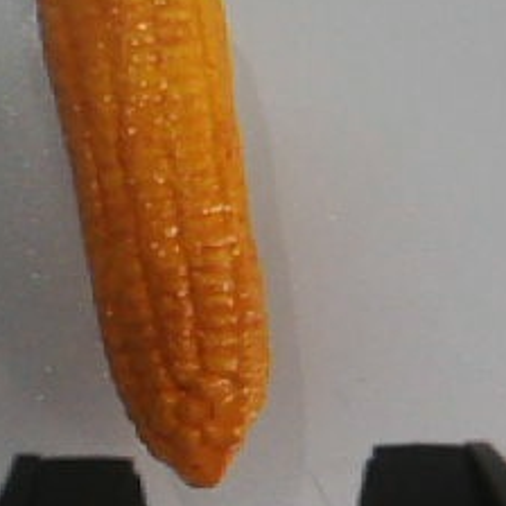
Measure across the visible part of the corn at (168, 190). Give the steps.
Actual span: about 3.7 cm
Endpoints: (80, 205), (243, 179)
Span in the image = sqrt((243 - 80)^2 + (205 - 179)^2) = 165 px
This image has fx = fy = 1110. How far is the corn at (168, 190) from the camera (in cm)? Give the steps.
Depth = focal length * actual span / span in the image = 1110 * 3.7 / 165 = 24.9 cm
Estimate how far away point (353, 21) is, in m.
0.30
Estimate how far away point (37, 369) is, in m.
0.28
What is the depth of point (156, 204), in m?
0.24
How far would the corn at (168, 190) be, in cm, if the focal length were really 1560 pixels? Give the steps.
Depth = focal length * actual span / span in the image = 1560 * 3.7 / 165 = 35.0 cm
